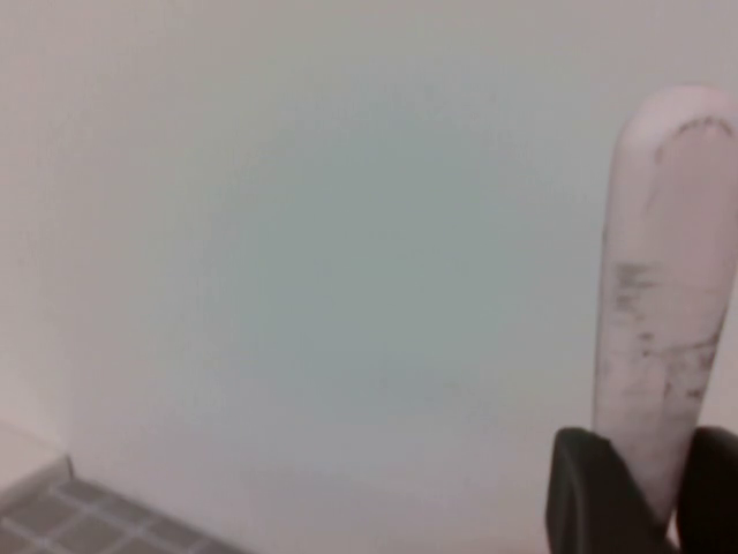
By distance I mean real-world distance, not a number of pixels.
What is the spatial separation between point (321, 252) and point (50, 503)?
10.99 inches

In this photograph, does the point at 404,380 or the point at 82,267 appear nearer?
the point at 404,380

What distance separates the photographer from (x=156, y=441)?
47.5 cm

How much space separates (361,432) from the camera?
1.196ft

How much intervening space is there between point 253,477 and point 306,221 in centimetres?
17.7

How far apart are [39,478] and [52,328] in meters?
0.11

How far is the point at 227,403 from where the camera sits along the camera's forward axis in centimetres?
41.8

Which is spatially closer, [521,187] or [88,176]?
[521,187]

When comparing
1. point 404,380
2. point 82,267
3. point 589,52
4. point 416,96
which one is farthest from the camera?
point 82,267

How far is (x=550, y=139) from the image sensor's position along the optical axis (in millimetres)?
262

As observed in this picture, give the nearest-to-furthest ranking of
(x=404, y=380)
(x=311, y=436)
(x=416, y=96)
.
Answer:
(x=416, y=96) → (x=404, y=380) → (x=311, y=436)

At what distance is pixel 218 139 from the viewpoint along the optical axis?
1.160 ft

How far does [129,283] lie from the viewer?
431mm

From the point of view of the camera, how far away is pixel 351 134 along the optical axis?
30.9 centimetres

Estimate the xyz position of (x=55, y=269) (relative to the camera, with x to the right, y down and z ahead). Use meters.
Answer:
(-0.207, -0.015, 0.470)

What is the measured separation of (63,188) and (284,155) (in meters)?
0.18

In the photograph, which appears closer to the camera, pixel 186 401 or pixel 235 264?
pixel 235 264

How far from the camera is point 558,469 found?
11.0 cm

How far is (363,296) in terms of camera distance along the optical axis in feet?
1.10

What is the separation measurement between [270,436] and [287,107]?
189 millimetres

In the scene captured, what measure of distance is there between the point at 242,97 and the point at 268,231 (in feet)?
0.22

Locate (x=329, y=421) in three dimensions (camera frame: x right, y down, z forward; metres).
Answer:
(-0.020, 0.070, 0.375)

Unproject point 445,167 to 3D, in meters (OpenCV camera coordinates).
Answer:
(0.033, -0.051, 0.289)
